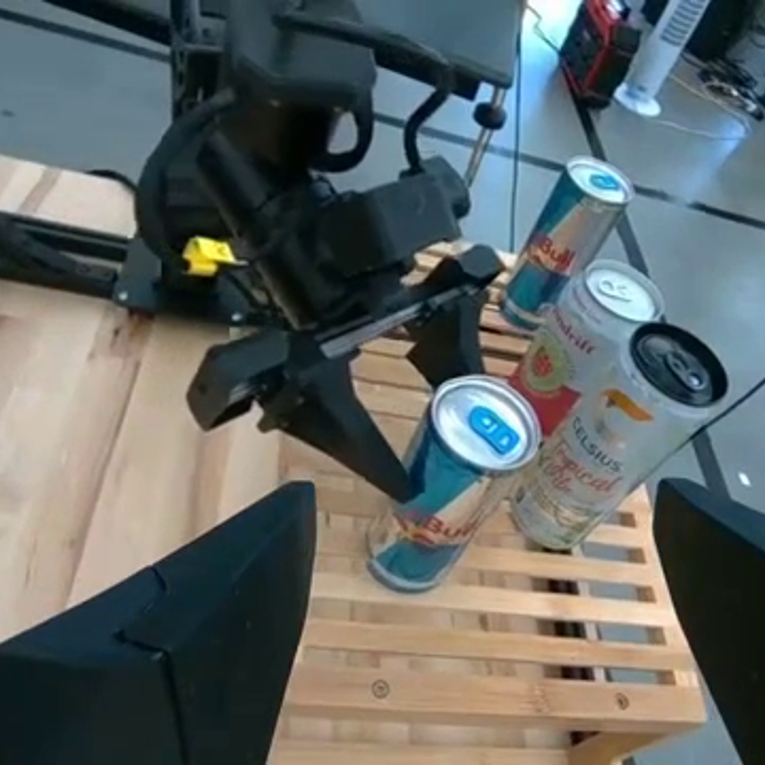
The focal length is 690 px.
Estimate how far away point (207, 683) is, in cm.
6.7
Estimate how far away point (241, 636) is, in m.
0.075
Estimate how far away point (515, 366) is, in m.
0.540
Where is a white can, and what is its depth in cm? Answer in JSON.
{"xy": [634, 417], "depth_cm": 34.1}
